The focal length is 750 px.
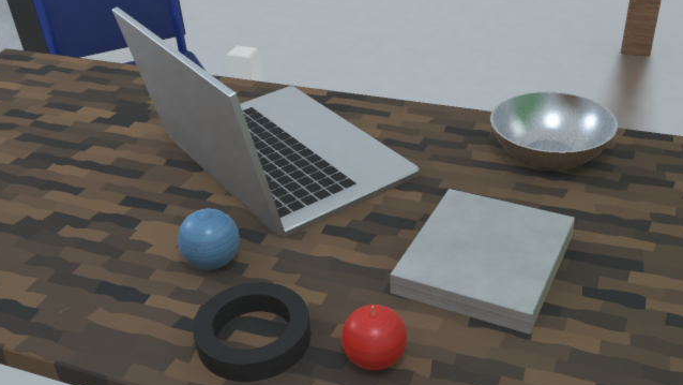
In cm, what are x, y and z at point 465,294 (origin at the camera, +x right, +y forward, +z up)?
(12.2, 73.9, -10.0)

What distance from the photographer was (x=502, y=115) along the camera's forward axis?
3.298 feet

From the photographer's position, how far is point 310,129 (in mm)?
1059

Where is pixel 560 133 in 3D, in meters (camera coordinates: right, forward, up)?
(0.295, 1.017, 0.079)

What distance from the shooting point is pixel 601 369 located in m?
0.69

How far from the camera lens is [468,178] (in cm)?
95.6

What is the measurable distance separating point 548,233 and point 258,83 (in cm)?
58.2

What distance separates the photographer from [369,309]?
690 millimetres

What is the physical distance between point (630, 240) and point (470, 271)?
20.4cm

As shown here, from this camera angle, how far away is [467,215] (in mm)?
847

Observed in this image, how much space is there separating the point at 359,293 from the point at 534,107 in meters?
0.41

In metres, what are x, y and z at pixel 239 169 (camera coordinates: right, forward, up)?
(-0.116, 0.861, 0.025)

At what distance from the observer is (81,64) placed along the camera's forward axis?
1.31 m

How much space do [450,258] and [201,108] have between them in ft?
1.06

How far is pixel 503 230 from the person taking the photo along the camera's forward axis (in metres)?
0.82

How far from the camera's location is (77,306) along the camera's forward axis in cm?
80.1
